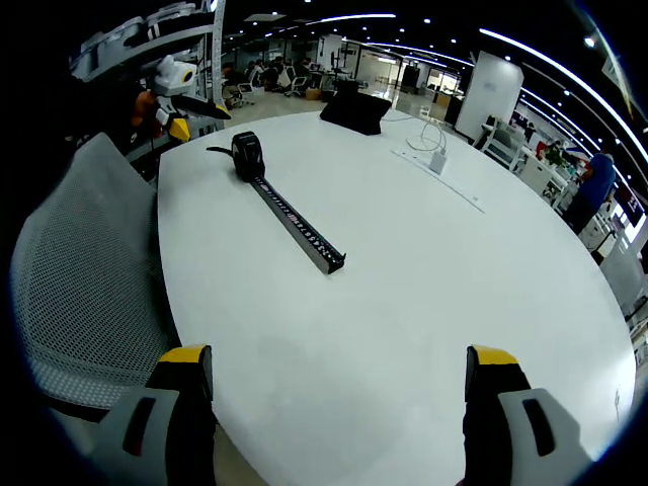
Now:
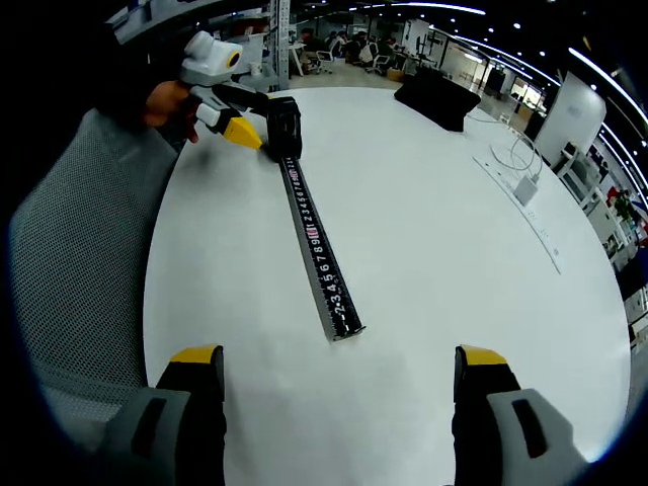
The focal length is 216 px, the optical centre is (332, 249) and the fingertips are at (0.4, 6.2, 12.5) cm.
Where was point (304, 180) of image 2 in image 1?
[274, 190]
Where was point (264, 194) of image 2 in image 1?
[245, 207]
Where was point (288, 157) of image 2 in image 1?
[256, 177]
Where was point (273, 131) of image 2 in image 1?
[243, 159]
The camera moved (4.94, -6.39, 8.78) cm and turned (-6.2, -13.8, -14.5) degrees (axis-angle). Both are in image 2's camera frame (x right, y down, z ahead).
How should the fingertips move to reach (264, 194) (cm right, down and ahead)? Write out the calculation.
Match in image 1: (245, 207)
Lens distortion: small
Without the rotation = (245, 207) rotated by (6.2, 13.8, 14.5) degrees = (314, 172)
Parallax in x = 314 - 264 = 50 px
Pixels from centre = 314 - 332 = -18 px
Depth = (focal length * move right - pixels from centre * move ahead) / parallax = (216 * 4.94 - (-18) * 8.78) / 50 = (1067.04 - (-158.04)) / 50 = 1225.08 / 50 = 24.5 cm
Right of the camera ~ -8.2 cm
Down from the camera ~ -6.6 cm
Offset = (right, down, depth) - fingertips = (-8.2, -6.6, 24.5) - (0.4, 6.2, 12.5) = (-8.6, -12.8, 12.0) cm
Would closing now pinch that exact spot? no
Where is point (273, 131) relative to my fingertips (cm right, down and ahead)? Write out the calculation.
Match in image 1: (243, 159)
Lens distortion: too large to triangulate
Depth by eye ~ 25.2 cm
Right of the camera ~ -7.9 cm
Down from the camera ~ -15.9 cm
Offset = (right, down, depth) - fingertips = (-7.9, -15.9, 25.2) - (0.4, 6.2, 12.5) = (-8.3, -22.1, 12.7) cm
Would closing now pinch that exact spot? no
